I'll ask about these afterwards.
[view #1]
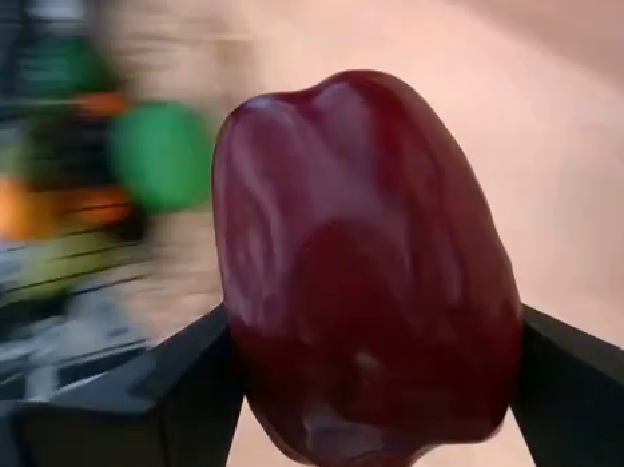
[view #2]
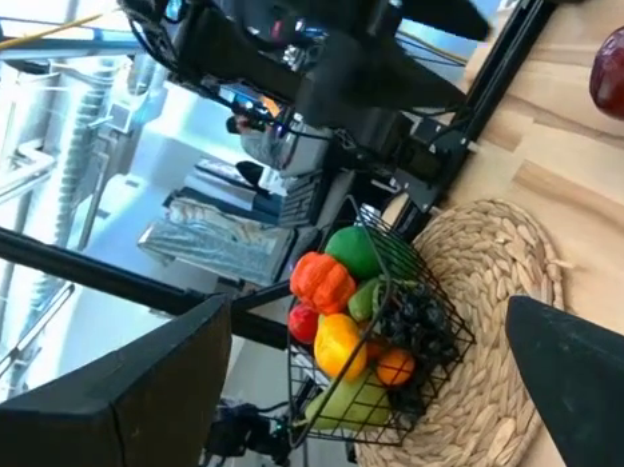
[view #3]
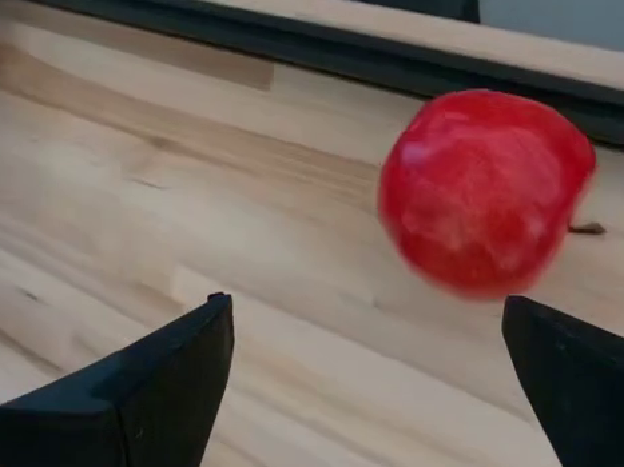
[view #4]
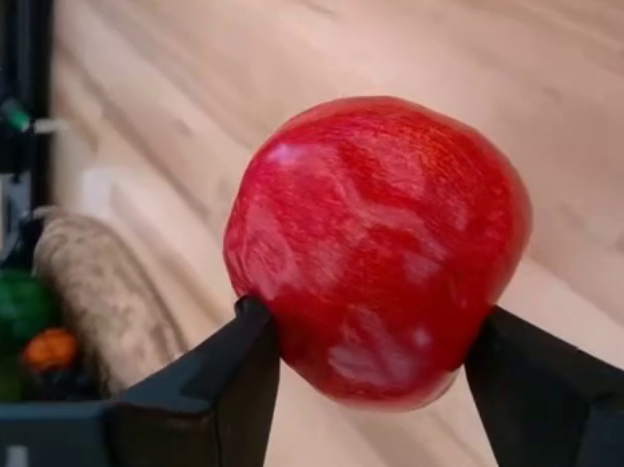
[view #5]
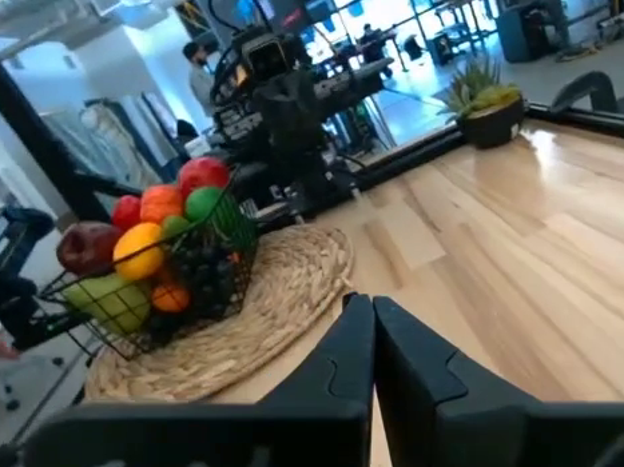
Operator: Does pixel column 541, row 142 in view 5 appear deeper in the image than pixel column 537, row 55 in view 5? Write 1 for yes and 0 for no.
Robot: 0
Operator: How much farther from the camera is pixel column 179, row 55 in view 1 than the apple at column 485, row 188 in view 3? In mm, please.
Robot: 236 millimeters
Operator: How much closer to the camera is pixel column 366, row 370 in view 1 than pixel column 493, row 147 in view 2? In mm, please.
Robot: 500 millimeters
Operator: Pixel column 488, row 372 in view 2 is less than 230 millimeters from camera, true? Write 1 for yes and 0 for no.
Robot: 0
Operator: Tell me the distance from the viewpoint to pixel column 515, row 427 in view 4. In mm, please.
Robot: 76 millimeters
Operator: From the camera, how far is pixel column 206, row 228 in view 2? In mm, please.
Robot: 5149 millimeters
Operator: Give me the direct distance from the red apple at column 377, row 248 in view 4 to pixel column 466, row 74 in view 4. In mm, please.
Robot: 118 millimeters
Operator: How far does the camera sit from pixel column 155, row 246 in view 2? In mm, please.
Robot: 4844 millimeters
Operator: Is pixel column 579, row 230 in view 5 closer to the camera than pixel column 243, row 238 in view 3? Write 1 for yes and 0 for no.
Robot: 0
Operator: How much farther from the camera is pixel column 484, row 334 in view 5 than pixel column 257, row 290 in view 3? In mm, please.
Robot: 70 millimeters
